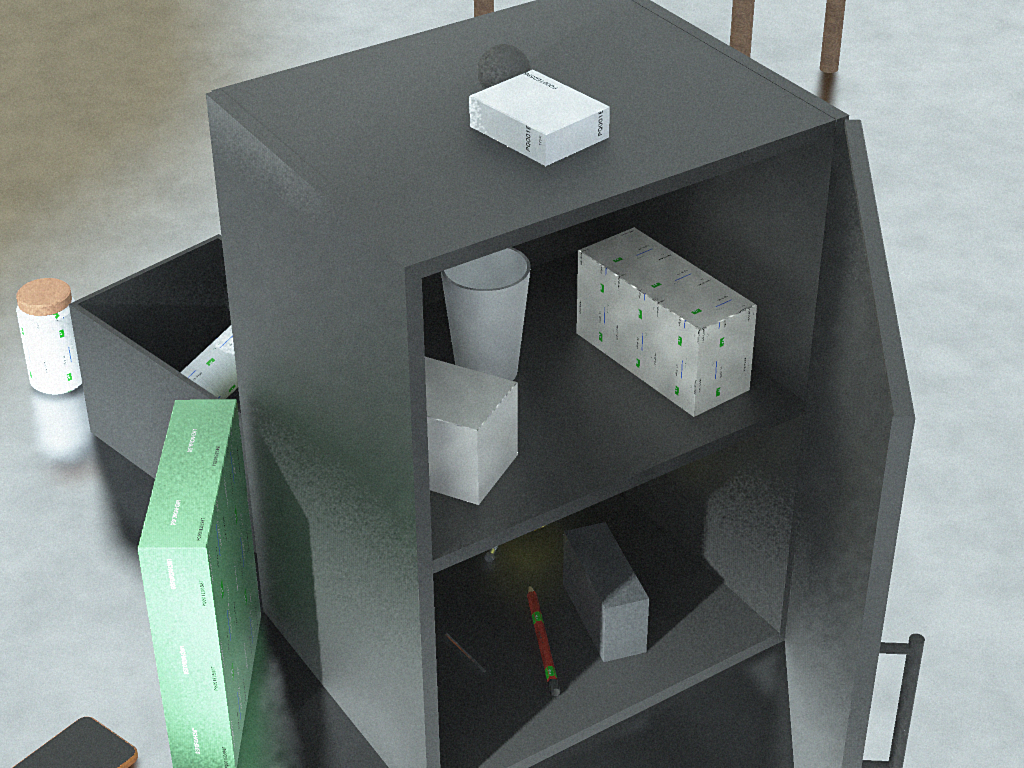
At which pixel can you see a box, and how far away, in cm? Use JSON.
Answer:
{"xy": [539, 117], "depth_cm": 139.6}

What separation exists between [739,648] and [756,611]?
55 millimetres

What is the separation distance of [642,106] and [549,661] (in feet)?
1.802

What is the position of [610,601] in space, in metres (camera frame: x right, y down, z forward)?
(0.091, 0.201, 1.708)

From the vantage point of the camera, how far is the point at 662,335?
1.587 m

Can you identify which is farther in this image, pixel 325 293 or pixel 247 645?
pixel 247 645

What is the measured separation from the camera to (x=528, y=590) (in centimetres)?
181.2

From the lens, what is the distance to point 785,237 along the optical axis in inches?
61.30

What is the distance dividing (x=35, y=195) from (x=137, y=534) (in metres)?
0.744

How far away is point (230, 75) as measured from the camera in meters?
2.771

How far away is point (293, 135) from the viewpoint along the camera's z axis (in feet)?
4.701

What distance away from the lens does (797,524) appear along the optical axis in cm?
169.7

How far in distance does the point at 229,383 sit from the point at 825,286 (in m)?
0.707

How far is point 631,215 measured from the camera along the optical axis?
175.1 cm

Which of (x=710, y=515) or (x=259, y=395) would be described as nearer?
(x=259, y=395)

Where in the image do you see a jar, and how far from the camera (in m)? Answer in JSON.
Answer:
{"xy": [48, 335], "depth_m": 2.060}

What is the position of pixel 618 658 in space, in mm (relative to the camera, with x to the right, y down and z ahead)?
(100, 259, 1744)

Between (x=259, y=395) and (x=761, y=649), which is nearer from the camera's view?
(x=259, y=395)

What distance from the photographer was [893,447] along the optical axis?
115.0 centimetres
